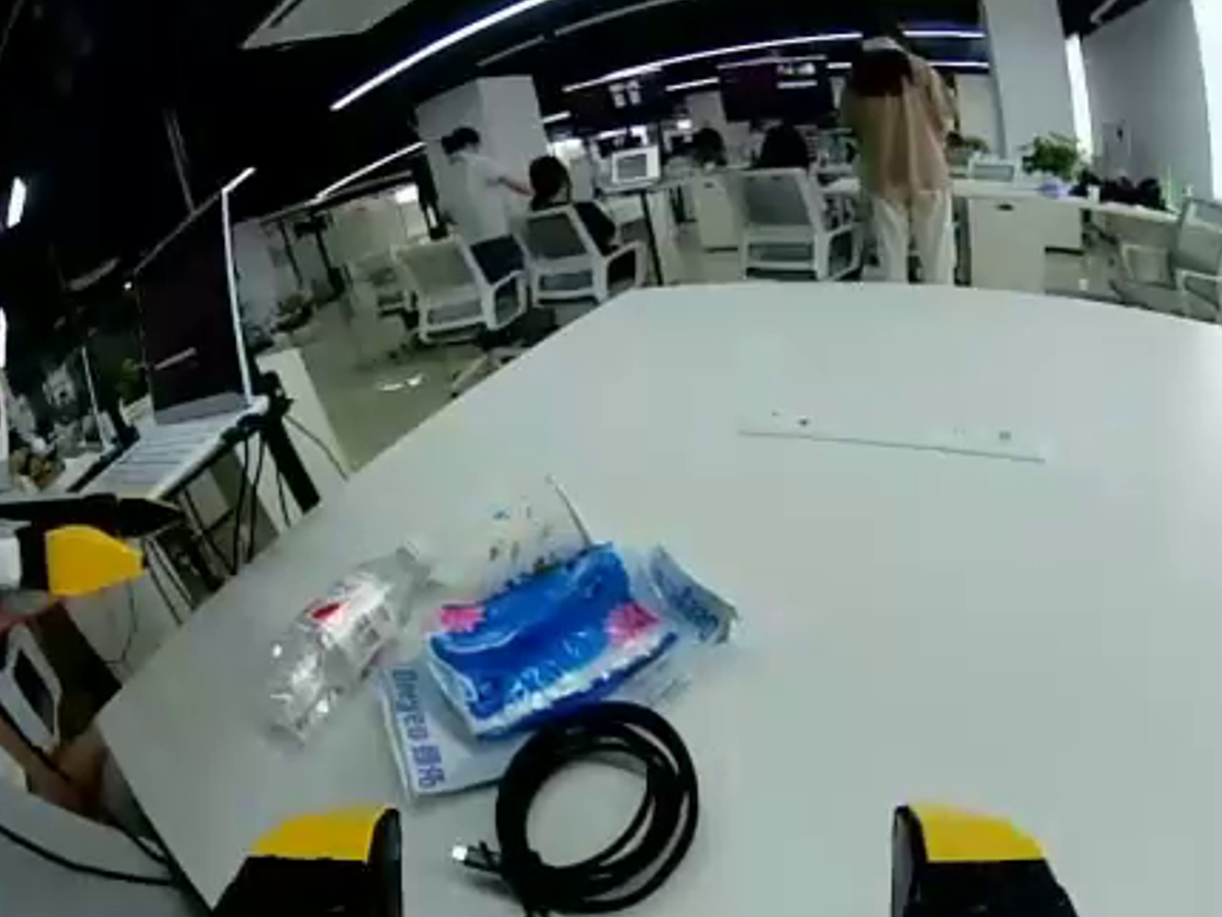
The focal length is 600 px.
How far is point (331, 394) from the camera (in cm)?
394.9
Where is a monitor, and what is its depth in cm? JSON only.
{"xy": [186, 294], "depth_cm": 51.4}
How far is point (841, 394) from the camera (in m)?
0.586
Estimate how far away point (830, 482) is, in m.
0.462
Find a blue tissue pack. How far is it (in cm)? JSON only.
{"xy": [534, 650], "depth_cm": 34.2}
